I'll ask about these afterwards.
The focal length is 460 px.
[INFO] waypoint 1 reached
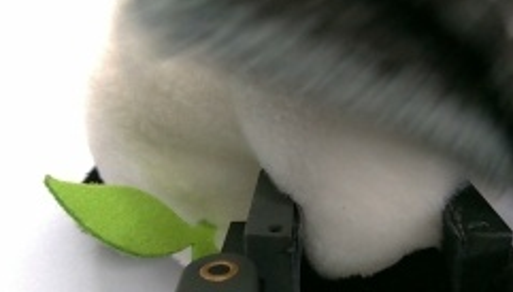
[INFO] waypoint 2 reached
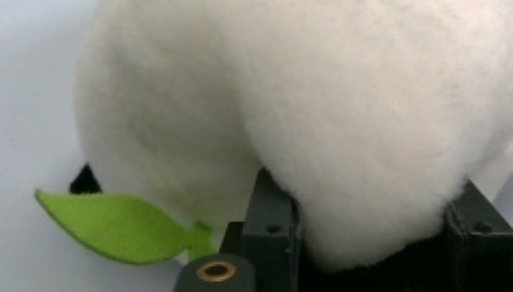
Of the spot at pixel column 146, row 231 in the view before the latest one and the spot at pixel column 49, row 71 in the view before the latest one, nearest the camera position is the spot at pixel column 146, row 231 in the view before the latest one.
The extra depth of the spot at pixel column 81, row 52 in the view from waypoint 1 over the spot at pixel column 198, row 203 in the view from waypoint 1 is 0.088 meters.
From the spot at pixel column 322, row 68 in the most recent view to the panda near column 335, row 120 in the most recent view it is 0.009 meters.
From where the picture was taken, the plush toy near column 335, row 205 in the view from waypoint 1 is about 0.084 meters away.
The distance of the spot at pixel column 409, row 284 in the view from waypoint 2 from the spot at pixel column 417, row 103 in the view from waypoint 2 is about 0.033 meters.
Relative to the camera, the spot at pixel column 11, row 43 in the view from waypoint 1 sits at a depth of 0.211 meters.
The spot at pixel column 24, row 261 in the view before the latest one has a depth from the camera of 0.162 meters.
